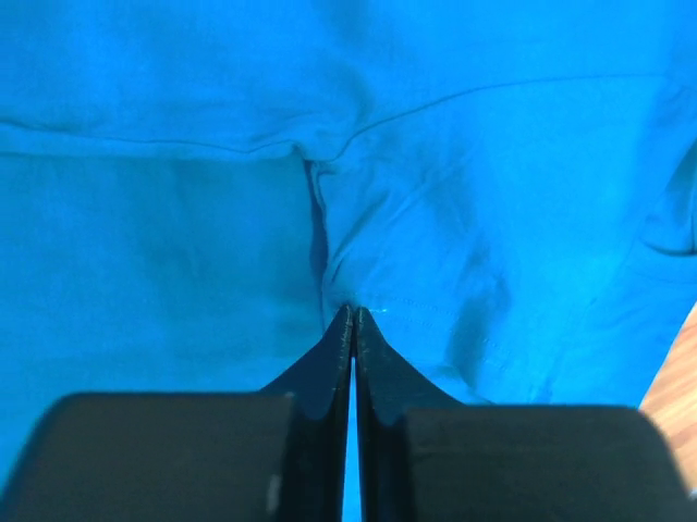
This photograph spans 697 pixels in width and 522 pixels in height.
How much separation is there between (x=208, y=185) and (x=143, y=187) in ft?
0.059

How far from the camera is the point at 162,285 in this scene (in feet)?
0.426

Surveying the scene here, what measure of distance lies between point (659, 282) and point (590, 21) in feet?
0.519

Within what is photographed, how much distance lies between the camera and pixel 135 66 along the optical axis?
11.2 cm

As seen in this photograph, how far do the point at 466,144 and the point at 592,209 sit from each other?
85mm

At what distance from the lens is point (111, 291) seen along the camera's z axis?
4.87 inches

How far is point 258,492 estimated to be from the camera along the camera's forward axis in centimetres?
2.9

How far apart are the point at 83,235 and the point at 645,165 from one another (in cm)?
24.1

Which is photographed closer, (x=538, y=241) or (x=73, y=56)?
(x=73, y=56)

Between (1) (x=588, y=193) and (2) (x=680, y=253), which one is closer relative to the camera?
(1) (x=588, y=193)

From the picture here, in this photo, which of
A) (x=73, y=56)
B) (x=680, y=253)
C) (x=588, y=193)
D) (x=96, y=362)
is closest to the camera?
(x=73, y=56)

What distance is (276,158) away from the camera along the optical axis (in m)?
0.134

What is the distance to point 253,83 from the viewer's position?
123 millimetres

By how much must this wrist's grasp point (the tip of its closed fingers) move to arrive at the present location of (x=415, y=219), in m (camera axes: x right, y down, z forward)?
(0.024, -0.037, 0.011)

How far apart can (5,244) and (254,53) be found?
0.276 feet

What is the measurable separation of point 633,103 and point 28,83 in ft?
0.753

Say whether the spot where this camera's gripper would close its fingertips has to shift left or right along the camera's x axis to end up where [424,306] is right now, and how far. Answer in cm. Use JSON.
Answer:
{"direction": "right", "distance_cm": 2.9}

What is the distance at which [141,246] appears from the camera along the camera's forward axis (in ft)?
0.407

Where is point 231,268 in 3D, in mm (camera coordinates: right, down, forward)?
(-40, 1, 137)

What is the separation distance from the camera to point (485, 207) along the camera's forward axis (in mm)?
173

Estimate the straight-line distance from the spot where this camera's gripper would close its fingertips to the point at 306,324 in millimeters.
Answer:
17

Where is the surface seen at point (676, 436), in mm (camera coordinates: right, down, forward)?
(244, 132, 320)

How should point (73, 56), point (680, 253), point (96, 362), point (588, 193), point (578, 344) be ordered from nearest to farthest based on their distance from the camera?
point (73, 56) → point (96, 362) → point (588, 193) → point (578, 344) → point (680, 253)

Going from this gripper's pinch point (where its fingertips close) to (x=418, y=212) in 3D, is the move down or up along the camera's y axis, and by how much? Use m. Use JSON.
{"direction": "up", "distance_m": 0.040}

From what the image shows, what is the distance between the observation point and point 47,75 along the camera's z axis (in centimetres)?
10.4

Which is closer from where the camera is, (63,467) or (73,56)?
(63,467)

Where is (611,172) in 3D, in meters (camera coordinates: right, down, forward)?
(0.121, -0.044, 0.200)
